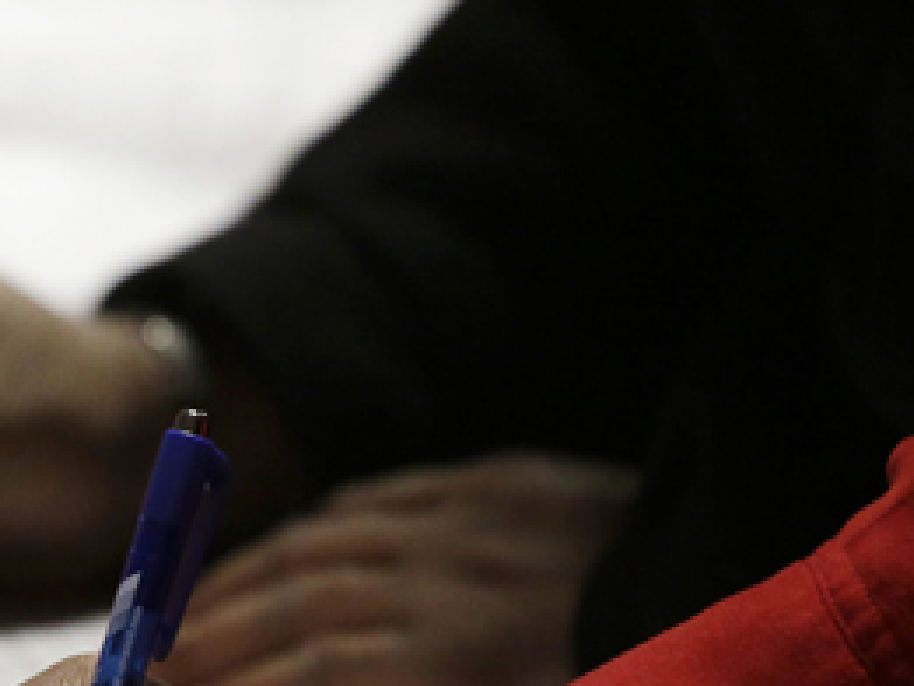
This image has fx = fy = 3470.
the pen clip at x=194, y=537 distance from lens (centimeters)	65.9
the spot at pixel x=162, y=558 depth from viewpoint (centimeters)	65.7
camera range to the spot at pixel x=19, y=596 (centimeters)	103.6
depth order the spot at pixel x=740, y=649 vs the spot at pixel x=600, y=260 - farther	spot at pixel x=600, y=260
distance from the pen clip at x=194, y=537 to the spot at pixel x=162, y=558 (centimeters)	0.8
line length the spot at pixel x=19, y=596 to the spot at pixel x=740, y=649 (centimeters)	39.4
